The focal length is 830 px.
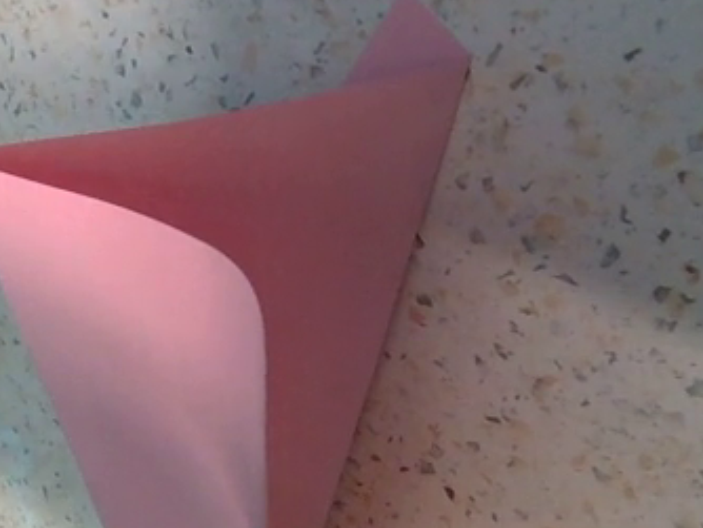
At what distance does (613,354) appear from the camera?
118 mm

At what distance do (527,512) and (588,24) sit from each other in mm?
76

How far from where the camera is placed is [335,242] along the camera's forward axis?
12.1 cm

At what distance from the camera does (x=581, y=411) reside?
0.407 ft

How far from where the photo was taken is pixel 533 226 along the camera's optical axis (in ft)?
0.393

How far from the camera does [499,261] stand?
0.125 metres

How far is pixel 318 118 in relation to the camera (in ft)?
0.388

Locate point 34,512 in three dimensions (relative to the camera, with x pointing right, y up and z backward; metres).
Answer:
(-0.106, -0.084, -0.265)

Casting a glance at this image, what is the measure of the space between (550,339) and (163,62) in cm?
8.9

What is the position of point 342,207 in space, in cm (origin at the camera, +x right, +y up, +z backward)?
(-0.2, 0.8, -11.9)

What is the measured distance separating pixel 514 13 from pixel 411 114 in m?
0.019

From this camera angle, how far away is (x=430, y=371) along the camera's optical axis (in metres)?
0.140

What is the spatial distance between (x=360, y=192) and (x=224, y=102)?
0.044 metres

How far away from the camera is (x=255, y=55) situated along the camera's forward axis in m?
0.143

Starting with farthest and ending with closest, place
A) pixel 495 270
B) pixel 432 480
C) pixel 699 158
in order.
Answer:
pixel 432 480
pixel 495 270
pixel 699 158

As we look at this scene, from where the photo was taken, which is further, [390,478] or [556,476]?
[390,478]

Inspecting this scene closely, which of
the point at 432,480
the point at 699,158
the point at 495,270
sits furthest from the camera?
the point at 432,480

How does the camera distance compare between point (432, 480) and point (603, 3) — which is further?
point (432, 480)

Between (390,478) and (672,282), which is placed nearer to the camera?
(672,282)

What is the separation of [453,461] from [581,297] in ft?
0.132

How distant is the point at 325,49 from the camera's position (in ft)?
0.437

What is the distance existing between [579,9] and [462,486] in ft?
0.260

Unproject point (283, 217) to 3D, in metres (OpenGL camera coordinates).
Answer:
(-0.010, 0.006, -0.115)
